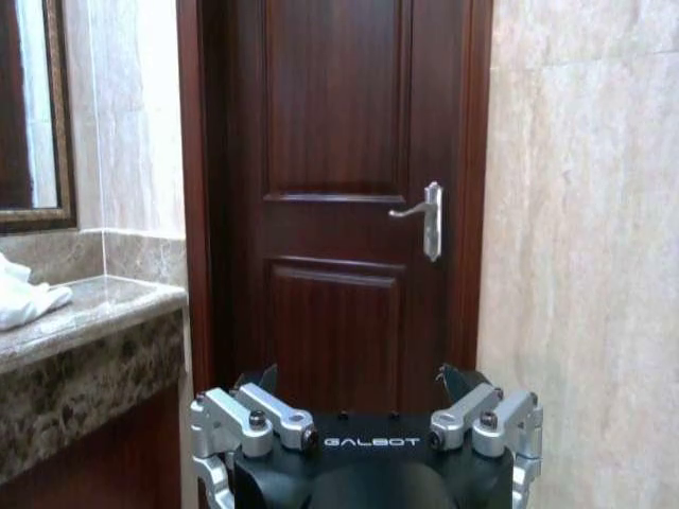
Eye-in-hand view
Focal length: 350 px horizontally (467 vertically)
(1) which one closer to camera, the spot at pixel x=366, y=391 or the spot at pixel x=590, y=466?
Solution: the spot at pixel x=590, y=466
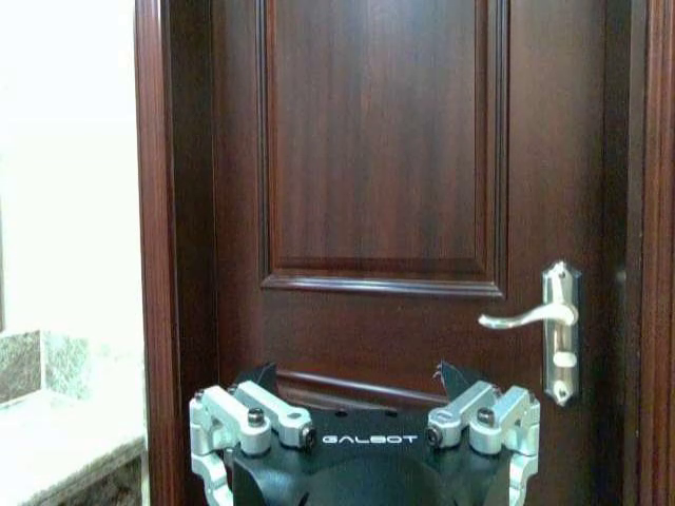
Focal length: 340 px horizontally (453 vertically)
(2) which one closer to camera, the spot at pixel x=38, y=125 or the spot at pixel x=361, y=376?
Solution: the spot at pixel x=361, y=376
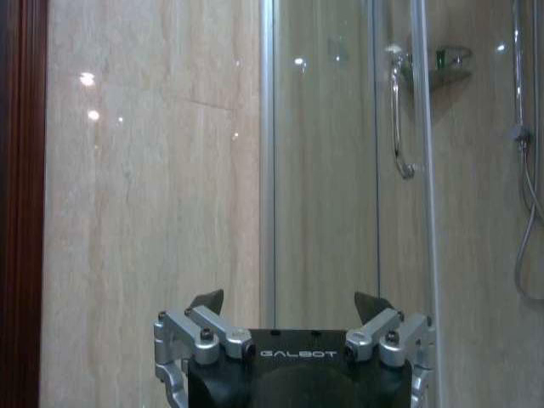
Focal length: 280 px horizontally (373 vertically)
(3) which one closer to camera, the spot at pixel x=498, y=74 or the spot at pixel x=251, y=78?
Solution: the spot at pixel x=251, y=78
